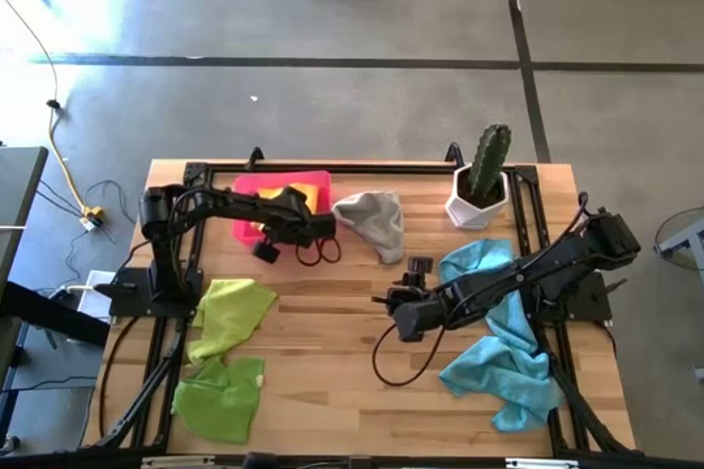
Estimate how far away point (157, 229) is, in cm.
69.5
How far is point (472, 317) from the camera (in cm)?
71.6
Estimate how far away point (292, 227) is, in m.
0.836
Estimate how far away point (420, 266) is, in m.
0.856
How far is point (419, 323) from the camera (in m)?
0.722
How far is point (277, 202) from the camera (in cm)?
82.2
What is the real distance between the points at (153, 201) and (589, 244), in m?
0.755
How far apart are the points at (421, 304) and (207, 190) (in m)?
0.427
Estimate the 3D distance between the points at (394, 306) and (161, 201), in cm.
46.7
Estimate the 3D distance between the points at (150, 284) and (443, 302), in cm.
66.2
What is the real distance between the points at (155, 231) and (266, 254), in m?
0.333
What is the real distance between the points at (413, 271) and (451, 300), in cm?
10.9
